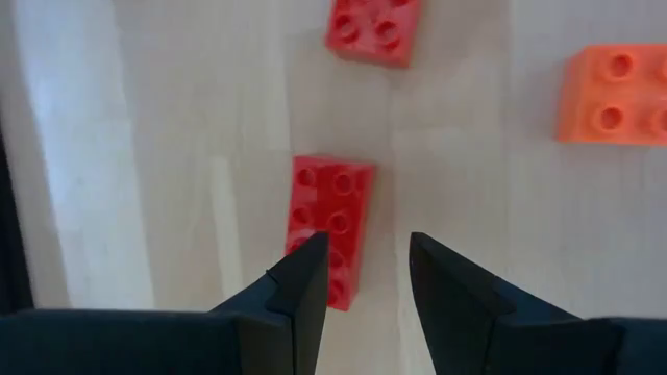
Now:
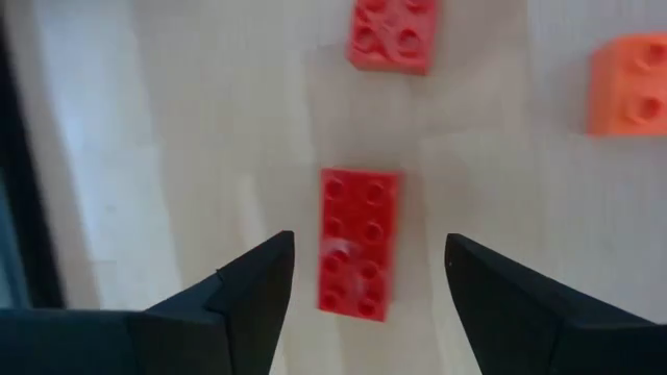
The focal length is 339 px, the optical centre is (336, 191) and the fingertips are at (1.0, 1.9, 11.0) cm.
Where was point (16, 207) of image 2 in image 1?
out of view
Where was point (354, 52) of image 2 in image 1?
[334, 40]
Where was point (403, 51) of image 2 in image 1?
[384, 42]
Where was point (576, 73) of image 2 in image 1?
[550, 78]
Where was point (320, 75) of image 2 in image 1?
[300, 61]
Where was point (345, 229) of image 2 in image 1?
[314, 219]
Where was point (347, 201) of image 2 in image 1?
[317, 190]
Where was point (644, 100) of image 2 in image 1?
[608, 110]
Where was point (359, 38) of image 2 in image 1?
[339, 26]
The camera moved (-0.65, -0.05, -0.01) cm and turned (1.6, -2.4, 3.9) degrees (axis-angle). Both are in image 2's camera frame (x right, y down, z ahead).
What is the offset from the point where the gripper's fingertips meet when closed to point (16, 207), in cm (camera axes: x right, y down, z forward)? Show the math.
In image 1: out of view, so can't triangulate
Estimated depth ≈ 20.7 cm
Right of the camera ≈ -19.9 cm
Down from the camera ≈ 1.0 cm
From the fingertips = (right, down, depth) - fingertips = (-19.9, 1.0, 20.7) - (1.0, 1.9, 11.0) = (-20.9, -0.9, 9.7) cm
Would the fingertips close on that exact spot? no
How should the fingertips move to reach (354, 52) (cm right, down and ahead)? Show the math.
In image 1: (334, 40)
Lens distortion: small
Without the rotation = (334, 40) rotated by (-1.6, 2.4, -3.9) degrees = (338, 51)
Shift in x = 338 - 354 = -16 px
Pixels from centre = 338 - 336 = 2 px
Depth = (focal length * move right - pixels from centre * move ahead) / shift = (339 * (-0.65) - 2 * (-0.01)) / (-16) = (-220.35 - (-0.02)) / (-16) = -220.33 / (-16) = 13.8 cm
Right of the camera = (x - centre x) * depth / focal length = (354 - 336) * 13.8 / 339 = 0.7 cm
Down from the camera = (y - centre y) * depth / focal length = (52 - 191) * 13.8 / 339 = -5.7 cm
From the fingertips = (right, down, depth) - fingertips = (0.7, -5.7, 13.8) - (1.0, 1.9, 11.0) = (-0.3, -7.6, 2.8) cm
Would the fingertips close on that exact spot? no
